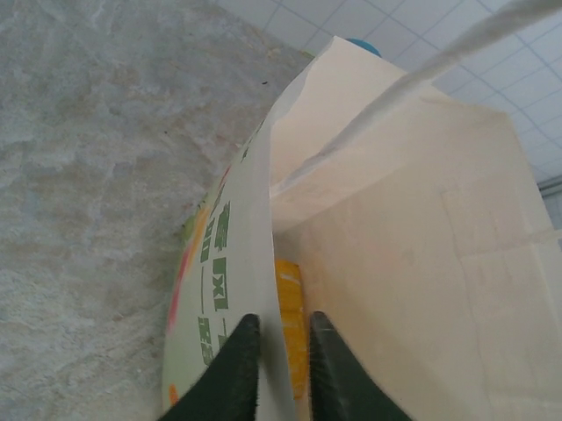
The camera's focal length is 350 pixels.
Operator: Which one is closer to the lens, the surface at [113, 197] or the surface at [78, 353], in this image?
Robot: The surface at [78, 353].
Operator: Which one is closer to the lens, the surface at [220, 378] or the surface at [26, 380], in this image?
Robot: The surface at [220, 378].
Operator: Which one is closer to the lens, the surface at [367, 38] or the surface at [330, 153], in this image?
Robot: The surface at [330, 153].
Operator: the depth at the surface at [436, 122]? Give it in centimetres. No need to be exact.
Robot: 19 centimetres.
